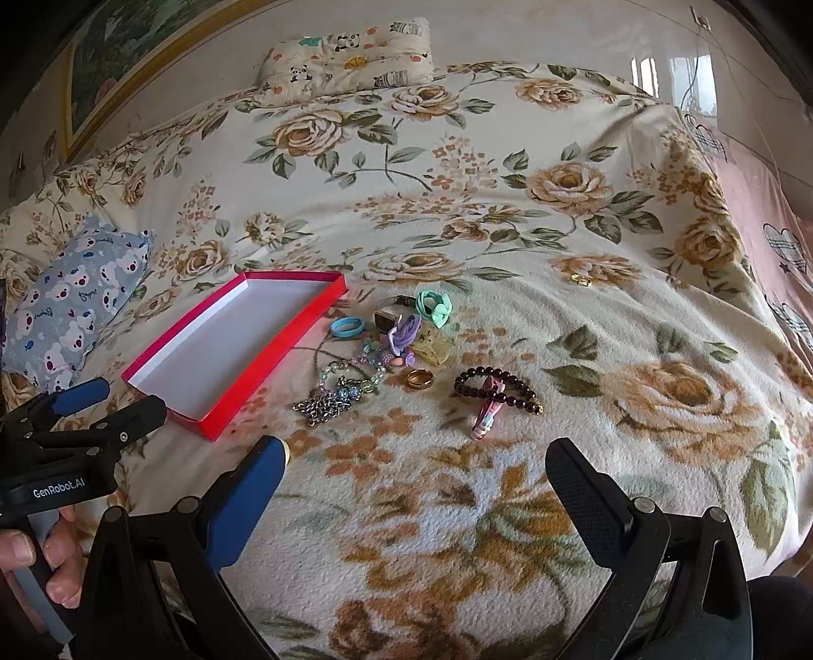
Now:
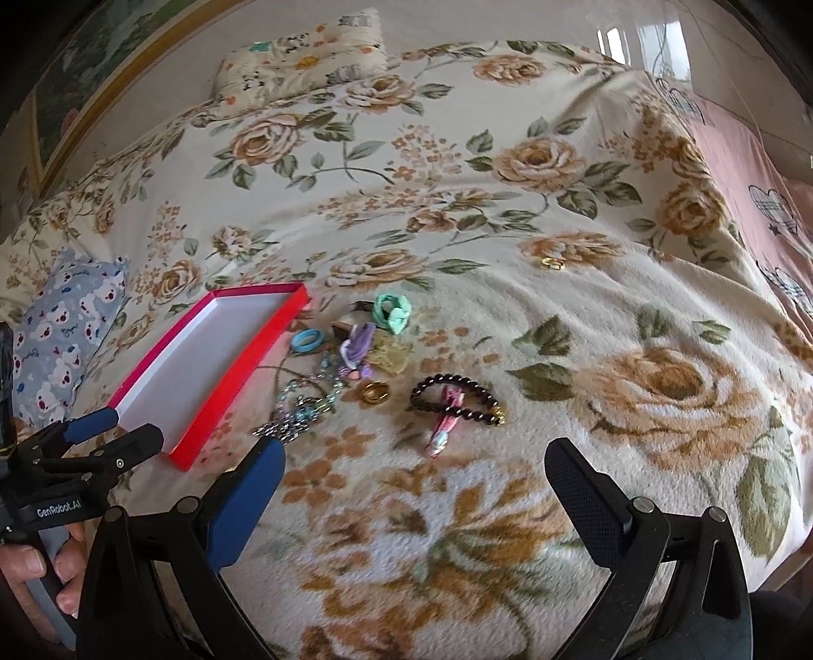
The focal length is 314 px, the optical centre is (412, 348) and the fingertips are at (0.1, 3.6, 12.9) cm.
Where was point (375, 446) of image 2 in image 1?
[422, 426]
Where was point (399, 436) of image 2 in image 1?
[445, 418]
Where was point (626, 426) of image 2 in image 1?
[647, 423]
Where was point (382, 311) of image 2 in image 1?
[425, 307]
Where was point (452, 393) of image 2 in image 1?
[496, 382]
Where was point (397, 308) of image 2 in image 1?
[440, 305]
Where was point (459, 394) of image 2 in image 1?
[502, 385]
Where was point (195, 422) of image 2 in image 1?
[226, 395]
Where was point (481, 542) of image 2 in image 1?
[526, 515]
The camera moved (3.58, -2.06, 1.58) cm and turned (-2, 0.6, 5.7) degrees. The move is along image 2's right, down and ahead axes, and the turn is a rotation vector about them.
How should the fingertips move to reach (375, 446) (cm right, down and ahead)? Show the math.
In image 1: (422, 426)
Lens distortion: small
With the camera's turn undone = (422, 426) rotated by (2, -0.6, -5.7) degrees = (426, 413)
Parallax in x = 426 - 375 = 51 px
Pixels from centre = 426 - 412 = 14 px
Depth = (focal length * move right - pixels from centre * move ahead) / parallax = (314 * 3.58 - 14 * 1.58) / 51 = (1124.12 - 22.12) / 51 = 1102 / 51 = 21.6 cm
Right of the camera ~ -2.6 cm
Down from the camera ~ 7.0 cm
Offset = (right, down, depth) - fingertips = (-2.6, 7.0, 21.6) - (0.1, 3.6, 12.9) = (-2.7, 3.4, 8.7) cm
Would the fingertips close on that exact spot? no
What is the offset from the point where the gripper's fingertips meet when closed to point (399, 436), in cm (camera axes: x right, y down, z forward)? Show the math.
In image 1: (445, 418)
Lens distortion: small
With the camera's turn undone = (445, 418) rotated by (2, -0.6, -5.7) degrees = (448, 403)
Parallax in x = 448 - 399 = 49 px
Pixels from centre = 448 - 412 = 36 px
Depth = (focal length * move right - pixels from centre * move ahead) / parallax = (314 * 3.58 - 36 * 1.58) / 49 = (1124.12 - 56.88) / 49 = 1067.24 / 49 = 21.8 cm
Right of the camera = (x - centre x) * depth / focal length = (399 - 412) * 21.8 / 314 = -0.9 cm
Down from the camera = (y - centre y) * depth / focal length = (436 - 348) * 21.8 / 314 = 6.1 cm
Offset = (right, down, depth) - fingertips = (-0.9, 6.1, 21.8) - (0.1, 3.6, 12.9) = (-1.0, 2.5, 8.9) cm
Would the fingertips close on that exact spot? no
